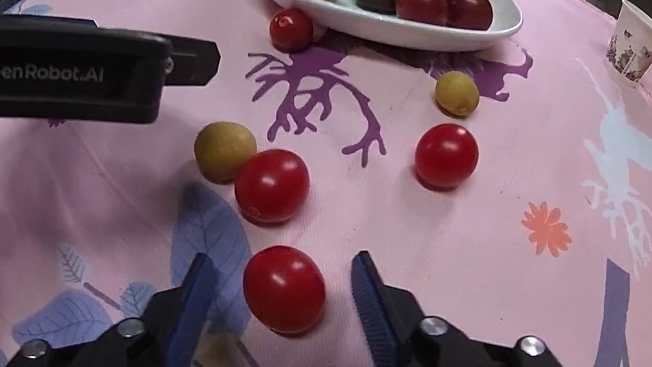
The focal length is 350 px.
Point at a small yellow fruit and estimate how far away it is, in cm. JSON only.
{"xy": [456, 94], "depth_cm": 17.7}
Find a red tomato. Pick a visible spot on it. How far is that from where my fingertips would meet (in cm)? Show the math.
Where the fingertips would meet: at (286, 268), depth ≈ 12.9 cm
Red tomato: at (283, 288), depth ≈ 10.6 cm
Forward = object depth − fingertip depth = 10.6 − 12.9 = -2.3 cm
Right of the fingertips ≈ -0.1 cm
Down from the fingertips ≈ 0.0 cm
Total distance = √(forward² + right² + down²) = √((-2.3)² + (-0.1)² + 0.0²) = 2.3 cm
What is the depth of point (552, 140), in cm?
17.8
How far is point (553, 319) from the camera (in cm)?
11.1
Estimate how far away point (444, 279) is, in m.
0.128
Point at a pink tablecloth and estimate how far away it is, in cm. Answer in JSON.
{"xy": [485, 232], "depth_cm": 14.1}
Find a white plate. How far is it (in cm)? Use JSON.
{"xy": [407, 27], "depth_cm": 18.7}
